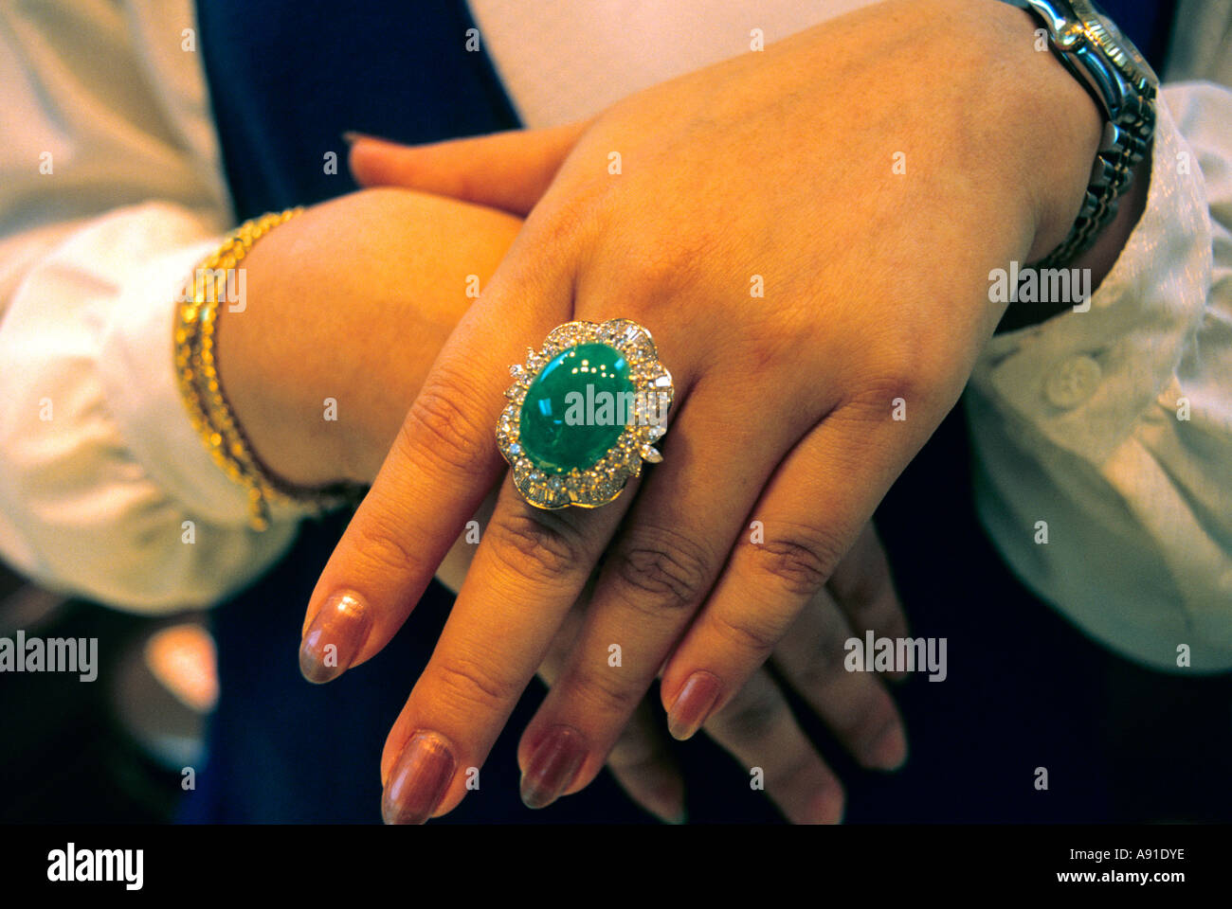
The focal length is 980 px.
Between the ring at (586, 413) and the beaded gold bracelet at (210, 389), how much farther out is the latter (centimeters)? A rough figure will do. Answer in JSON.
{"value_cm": 5}
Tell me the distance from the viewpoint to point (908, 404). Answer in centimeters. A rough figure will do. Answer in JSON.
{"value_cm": 15}
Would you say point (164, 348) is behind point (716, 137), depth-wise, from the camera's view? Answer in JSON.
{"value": true}
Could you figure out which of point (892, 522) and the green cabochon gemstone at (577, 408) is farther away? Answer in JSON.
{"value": "point (892, 522)"}
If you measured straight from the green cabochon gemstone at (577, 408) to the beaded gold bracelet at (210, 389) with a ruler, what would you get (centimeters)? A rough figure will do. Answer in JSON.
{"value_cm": 9}
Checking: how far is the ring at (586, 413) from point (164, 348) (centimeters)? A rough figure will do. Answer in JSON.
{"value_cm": 10}
